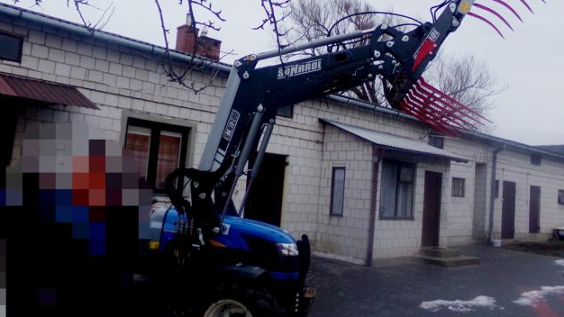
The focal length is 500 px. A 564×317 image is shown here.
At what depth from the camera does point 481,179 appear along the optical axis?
1808 centimetres

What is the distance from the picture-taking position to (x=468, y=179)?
1751 cm

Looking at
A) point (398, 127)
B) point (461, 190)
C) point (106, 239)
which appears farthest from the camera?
point (461, 190)

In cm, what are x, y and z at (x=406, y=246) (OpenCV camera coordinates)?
(319, 224, 1286)

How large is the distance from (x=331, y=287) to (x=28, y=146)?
6.75m

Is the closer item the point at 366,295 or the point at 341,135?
the point at 366,295

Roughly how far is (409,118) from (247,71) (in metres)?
10.6

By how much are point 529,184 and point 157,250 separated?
1833 centimetres

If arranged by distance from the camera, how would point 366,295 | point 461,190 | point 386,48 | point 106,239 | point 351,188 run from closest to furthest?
point 106,239 → point 386,48 → point 366,295 → point 351,188 → point 461,190

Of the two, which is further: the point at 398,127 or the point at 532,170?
the point at 532,170

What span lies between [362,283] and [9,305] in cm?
748

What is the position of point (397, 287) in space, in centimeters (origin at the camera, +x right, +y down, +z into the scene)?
(214, 238, 932)

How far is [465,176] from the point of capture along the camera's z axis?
56.9 feet

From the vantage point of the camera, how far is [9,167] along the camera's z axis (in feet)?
9.49

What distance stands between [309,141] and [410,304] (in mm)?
5405

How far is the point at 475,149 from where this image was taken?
696 inches

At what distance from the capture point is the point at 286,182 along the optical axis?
39.2ft

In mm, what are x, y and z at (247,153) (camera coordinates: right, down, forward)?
(-348, -51, 5110)

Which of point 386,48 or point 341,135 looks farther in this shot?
point 341,135

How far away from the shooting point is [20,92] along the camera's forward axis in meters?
7.21

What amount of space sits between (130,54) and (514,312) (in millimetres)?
7849

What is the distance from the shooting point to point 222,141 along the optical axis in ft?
16.7

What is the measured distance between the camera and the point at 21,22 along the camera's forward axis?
8012mm
